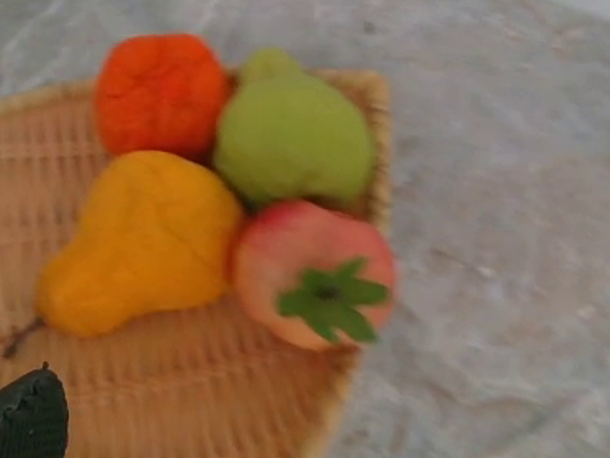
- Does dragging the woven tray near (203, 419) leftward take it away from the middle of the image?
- Yes.
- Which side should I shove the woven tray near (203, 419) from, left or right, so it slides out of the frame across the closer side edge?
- Right.
